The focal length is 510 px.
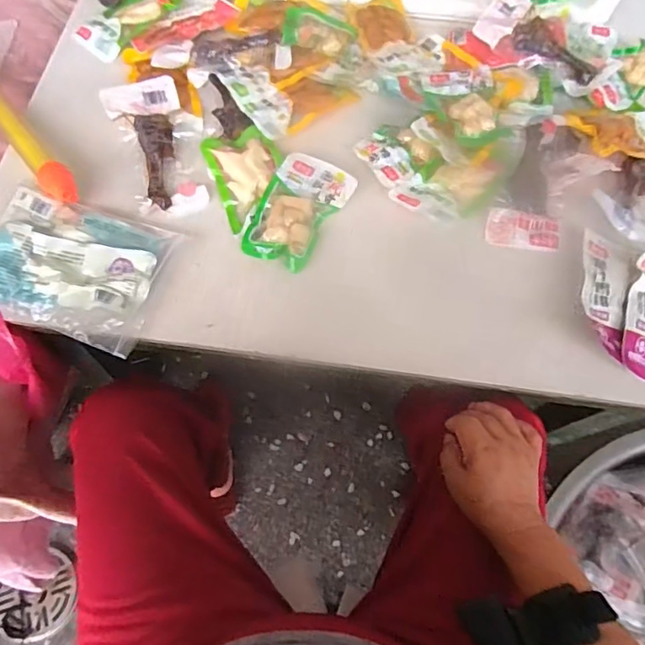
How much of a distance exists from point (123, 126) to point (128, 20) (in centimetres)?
18.9

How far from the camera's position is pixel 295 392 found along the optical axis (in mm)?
939

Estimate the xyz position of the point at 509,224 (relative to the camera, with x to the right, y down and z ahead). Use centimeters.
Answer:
(19.4, -10.3, 54.4)

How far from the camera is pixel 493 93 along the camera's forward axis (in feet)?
1.935

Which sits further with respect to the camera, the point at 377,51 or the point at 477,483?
the point at 377,51

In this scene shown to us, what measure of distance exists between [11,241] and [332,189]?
0.320 metres

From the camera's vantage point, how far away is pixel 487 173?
0.561 meters

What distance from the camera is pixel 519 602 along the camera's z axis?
15.18 inches

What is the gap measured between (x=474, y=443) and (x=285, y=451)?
512 mm

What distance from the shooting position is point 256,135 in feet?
1.826

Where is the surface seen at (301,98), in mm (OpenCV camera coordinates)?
(-26, -259, 587)

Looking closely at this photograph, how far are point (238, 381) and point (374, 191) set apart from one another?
20.60 inches

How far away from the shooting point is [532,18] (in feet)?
2.021

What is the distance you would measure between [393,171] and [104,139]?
1.050 feet

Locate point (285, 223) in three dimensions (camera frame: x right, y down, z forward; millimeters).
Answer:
(-38, -99, 508)

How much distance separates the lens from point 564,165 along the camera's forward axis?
563 millimetres

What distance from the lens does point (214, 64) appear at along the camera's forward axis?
59.0 centimetres

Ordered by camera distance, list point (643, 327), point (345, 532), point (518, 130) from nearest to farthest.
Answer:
point (643, 327), point (518, 130), point (345, 532)

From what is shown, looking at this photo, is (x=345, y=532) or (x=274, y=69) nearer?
(x=274, y=69)

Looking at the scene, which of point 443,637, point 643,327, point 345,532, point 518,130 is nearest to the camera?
point 443,637

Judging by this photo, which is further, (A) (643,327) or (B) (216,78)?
(B) (216,78)

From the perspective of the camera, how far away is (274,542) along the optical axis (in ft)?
2.714

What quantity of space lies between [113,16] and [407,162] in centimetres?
42.4
